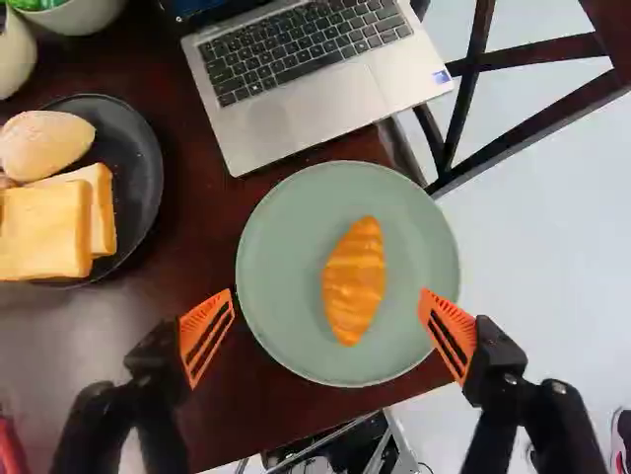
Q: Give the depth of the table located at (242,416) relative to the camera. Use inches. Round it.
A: 10 inches.
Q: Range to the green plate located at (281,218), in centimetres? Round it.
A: 28 centimetres.
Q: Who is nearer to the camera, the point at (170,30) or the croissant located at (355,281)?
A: The croissant located at (355,281).
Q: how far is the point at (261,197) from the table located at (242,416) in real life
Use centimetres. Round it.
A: 26 centimetres.
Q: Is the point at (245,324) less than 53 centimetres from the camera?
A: Yes.
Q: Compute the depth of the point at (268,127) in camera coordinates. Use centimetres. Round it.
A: 29 centimetres.
